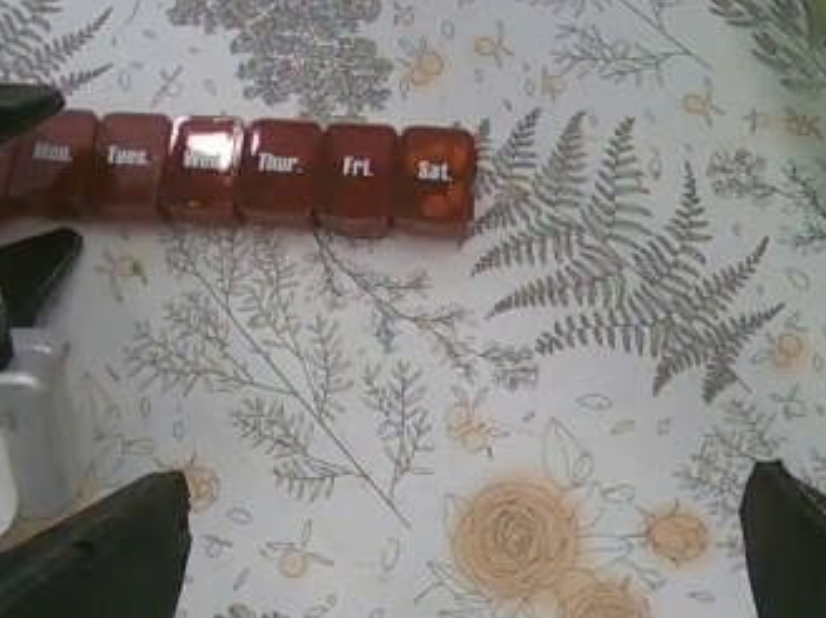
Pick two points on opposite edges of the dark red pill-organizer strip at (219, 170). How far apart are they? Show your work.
Real span: about 3.9 cm
Edges: (217, 225), (222, 120)
Span in the image = sqrt((222 - 217)^2 + (225 - 120)^2) = 105 px
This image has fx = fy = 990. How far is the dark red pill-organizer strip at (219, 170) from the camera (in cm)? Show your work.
Depth = focal length * real span / span in the image = 990 * 3.9 / 105 = 36.8 cm
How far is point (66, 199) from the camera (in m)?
0.365
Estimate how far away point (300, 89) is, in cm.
39.9
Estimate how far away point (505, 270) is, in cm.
37.3
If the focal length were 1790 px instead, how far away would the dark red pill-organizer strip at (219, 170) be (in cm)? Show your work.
Depth = focal length * real span / span in the image = 1790 * 3.9 / 105 = 66.5 cm
